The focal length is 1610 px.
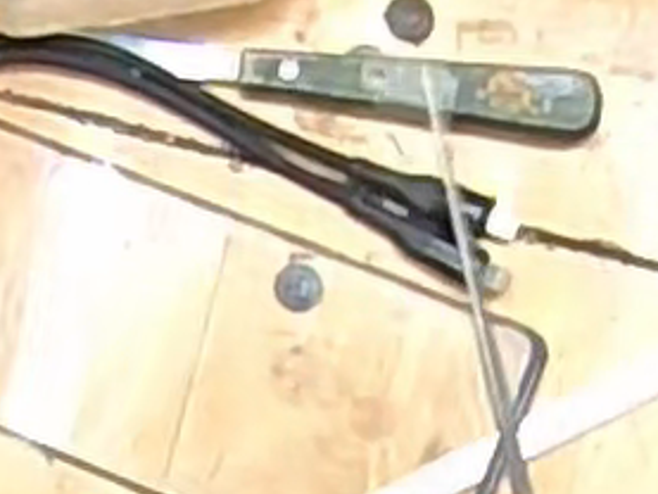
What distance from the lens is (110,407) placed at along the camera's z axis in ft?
1.27

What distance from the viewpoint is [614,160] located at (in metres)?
0.39

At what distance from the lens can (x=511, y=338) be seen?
385mm

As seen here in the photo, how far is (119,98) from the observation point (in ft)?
1.29

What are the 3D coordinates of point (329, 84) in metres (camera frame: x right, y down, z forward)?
(0.000, -0.039, 0.385)

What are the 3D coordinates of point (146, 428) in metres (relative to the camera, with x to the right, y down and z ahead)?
(-0.044, 0.044, 0.388)

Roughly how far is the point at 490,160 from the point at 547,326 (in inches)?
1.65

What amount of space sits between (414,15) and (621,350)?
0.10m

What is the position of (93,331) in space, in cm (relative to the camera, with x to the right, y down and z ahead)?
(-5.7, 2.1, 39.0)

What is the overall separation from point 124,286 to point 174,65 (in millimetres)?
55

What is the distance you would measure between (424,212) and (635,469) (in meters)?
0.08

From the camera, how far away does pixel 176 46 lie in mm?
393

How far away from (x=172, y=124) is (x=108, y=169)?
1.9 cm

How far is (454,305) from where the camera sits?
38.4cm

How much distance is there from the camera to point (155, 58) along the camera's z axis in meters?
0.39

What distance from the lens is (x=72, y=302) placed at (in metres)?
0.39

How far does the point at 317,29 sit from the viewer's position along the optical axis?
394 mm
